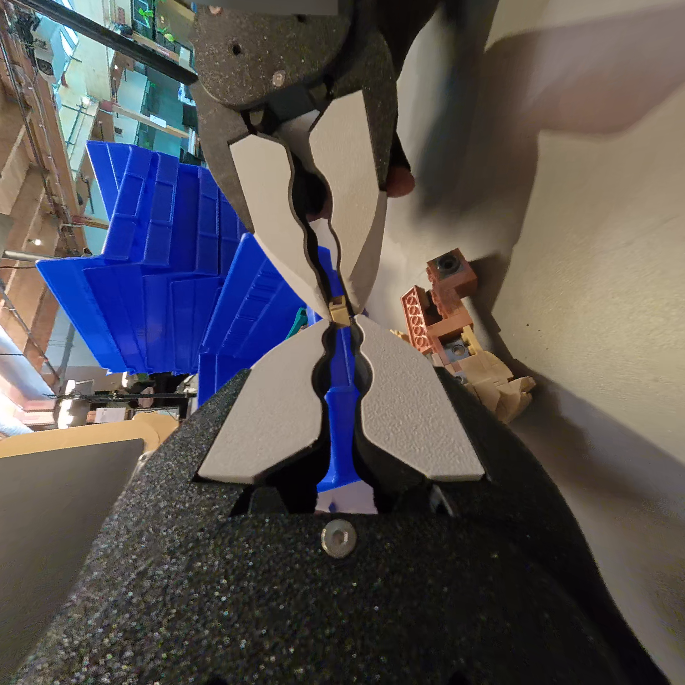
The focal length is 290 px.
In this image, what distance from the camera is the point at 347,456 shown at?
199 millimetres

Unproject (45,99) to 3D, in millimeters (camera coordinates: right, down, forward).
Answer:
(-4505, -3687, 4365)

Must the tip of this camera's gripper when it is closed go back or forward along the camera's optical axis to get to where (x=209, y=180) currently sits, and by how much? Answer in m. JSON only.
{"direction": "forward", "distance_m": 0.274}

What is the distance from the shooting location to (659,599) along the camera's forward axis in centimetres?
10.1

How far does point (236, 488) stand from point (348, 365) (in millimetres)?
171

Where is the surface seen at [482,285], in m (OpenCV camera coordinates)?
(0.082, -0.033, 0.168)

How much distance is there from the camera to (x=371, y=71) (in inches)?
4.64

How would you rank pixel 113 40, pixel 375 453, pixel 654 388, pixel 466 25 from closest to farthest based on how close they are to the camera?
pixel 375 453
pixel 654 388
pixel 466 25
pixel 113 40

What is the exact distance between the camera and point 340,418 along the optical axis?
209mm

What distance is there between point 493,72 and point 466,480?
23.1cm

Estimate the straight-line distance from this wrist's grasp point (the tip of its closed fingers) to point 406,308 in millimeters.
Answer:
78

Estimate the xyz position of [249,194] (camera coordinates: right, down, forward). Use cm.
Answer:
(-4.4, -7.0, 13.7)

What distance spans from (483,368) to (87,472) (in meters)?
0.597

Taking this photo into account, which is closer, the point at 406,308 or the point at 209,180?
the point at 406,308

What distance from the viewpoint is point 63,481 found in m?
0.440

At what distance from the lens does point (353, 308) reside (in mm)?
142

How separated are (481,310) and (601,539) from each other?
113mm

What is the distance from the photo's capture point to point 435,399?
3.26 inches

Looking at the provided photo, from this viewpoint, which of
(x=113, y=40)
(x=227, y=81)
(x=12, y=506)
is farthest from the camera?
(x=113, y=40)

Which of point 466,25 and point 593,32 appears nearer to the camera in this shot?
point 593,32

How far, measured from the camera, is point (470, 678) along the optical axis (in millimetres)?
37

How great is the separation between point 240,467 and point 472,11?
29.7 cm

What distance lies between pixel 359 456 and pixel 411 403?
2.1cm

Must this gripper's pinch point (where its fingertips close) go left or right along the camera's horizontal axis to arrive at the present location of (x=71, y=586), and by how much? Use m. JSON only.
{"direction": "left", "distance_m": 0.362}

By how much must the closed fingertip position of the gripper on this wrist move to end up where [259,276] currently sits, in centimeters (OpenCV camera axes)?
(-8.4, -5.8, 14.9)

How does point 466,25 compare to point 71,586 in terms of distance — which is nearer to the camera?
point 466,25

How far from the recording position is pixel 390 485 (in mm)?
70
